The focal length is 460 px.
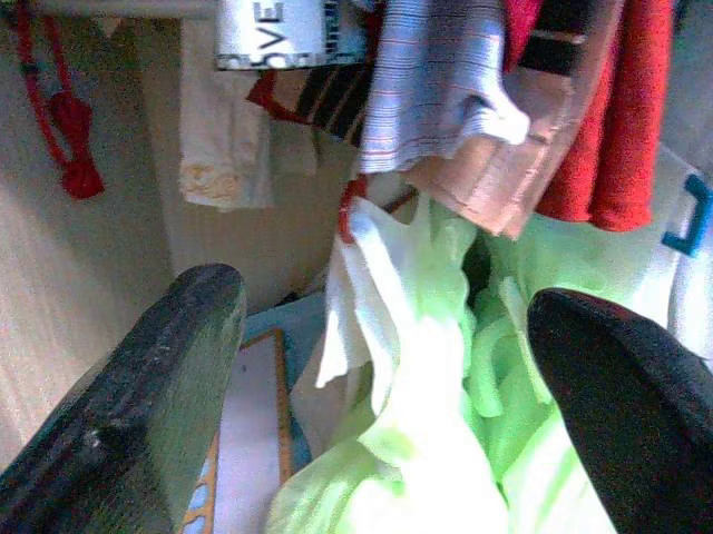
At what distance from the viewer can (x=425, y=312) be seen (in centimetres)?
31.6

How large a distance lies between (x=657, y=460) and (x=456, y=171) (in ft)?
0.629

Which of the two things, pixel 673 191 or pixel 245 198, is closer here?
pixel 673 191

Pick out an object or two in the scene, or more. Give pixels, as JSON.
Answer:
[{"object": "green fabric", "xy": [446, 446]}]

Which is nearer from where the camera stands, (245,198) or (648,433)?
(648,433)

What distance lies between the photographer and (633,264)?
1.099ft

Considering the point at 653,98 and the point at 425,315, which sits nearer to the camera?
the point at 653,98

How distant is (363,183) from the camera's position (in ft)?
0.885

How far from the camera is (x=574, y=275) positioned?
375 mm

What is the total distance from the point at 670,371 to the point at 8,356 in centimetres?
47.4

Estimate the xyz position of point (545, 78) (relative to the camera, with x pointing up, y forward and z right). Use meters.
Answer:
(0.086, 0.206, 0.085)

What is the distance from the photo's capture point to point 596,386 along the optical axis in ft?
0.252

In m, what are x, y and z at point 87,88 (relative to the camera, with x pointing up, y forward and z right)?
(0.186, 0.470, -0.285)

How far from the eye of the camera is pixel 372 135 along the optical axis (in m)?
0.199

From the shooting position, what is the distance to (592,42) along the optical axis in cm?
19.1

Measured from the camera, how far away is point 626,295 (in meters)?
0.337

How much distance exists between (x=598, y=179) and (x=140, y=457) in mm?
224
